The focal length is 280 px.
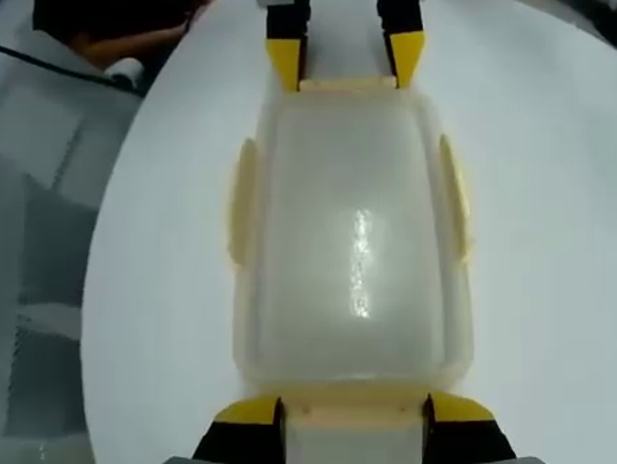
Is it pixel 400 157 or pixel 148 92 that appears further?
pixel 148 92

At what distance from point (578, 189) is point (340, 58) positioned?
0.205m

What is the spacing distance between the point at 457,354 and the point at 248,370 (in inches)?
3.92

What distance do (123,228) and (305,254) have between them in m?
0.135

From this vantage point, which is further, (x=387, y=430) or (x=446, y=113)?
(x=446, y=113)

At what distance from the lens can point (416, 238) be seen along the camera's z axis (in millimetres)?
134

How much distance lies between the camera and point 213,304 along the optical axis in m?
0.141

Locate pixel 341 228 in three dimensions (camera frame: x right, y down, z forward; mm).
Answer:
(16, -2, 142)

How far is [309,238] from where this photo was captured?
0.142 m

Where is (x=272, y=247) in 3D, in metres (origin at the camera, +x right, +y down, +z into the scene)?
(-0.018, 0.007, 0.140)

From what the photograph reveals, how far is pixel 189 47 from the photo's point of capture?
0.250 metres

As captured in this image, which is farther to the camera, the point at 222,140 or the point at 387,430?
the point at 222,140

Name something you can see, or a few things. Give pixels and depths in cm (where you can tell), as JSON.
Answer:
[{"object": "chair", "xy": [24, 266]}, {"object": "container", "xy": [354, 252], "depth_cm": 13.7}, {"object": "table", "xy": [590, 225], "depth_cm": 12.0}]

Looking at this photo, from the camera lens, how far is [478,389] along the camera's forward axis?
0.104 metres

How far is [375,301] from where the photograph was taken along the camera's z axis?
0.125 m

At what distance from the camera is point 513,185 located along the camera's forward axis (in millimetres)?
139

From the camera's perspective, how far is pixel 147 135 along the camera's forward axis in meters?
0.201

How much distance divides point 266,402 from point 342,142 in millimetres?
141
